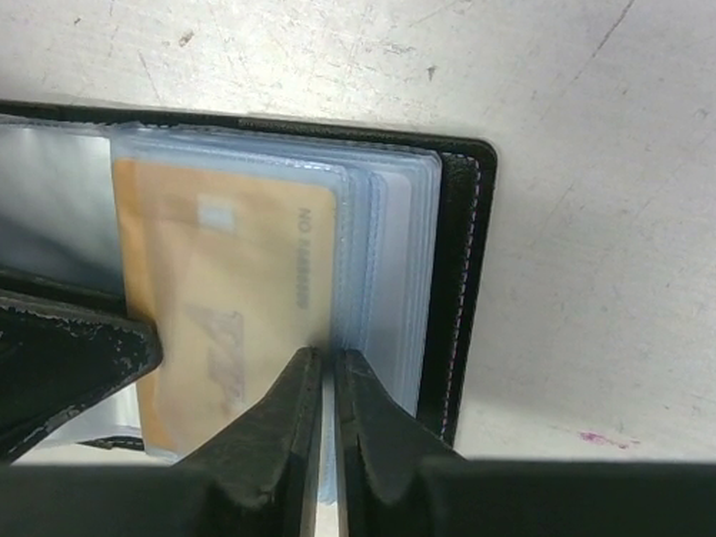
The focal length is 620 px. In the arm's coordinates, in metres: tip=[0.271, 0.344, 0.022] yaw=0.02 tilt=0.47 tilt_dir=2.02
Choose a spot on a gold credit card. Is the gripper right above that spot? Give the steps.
Gold credit card: at (227, 233)
Spot straight below the gripper: (336, 330)
Error right in the picture ≈ -0.023 m
Error up in the picture ≈ 0.029 m
Picture right, in the arm's axes = (cos(yaw), sin(yaw)) = (cos(0.02), sin(0.02)) = (1.000, 0.020)
Picture up, in the arm's axes = (-sin(yaw), cos(yaw)) = (-0.020, 1.000)
Move = error right · picture right + error up · picture up = -0.023 · (1.000, 0.020) + 0.029 · (-0.020, 1.000) = (-0.024, 0.029) m
New position = tip + move = (0.271, 0.344) + (-0.024, 0.029) = (0.247, 0.373) m
Length of the move = √((-0.024)² + 0.029²) = 0.038 m
Lined up (within 0.02 m)? 0.038 ≥ 0.02, so no
